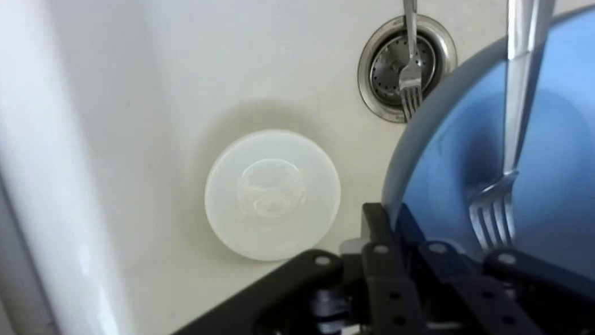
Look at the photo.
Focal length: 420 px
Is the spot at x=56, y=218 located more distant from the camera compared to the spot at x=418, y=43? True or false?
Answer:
false
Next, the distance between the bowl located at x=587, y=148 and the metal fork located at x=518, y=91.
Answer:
around 70 millimeters
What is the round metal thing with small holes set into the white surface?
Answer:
a sink drain
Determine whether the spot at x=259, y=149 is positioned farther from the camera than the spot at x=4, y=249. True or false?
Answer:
true
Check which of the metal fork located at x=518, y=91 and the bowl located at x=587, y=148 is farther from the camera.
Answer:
the bowl
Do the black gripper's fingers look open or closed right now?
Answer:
closed
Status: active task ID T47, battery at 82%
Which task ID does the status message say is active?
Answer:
T47
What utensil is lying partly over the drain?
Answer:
a fork
